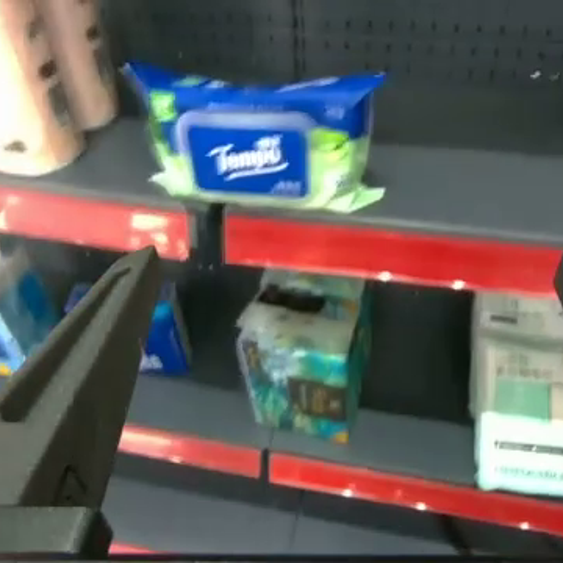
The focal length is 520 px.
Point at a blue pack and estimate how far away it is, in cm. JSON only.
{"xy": [258, 146], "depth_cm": 39.1}
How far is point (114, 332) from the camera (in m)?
0.10
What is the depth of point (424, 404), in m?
0.75
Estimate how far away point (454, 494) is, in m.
0.65
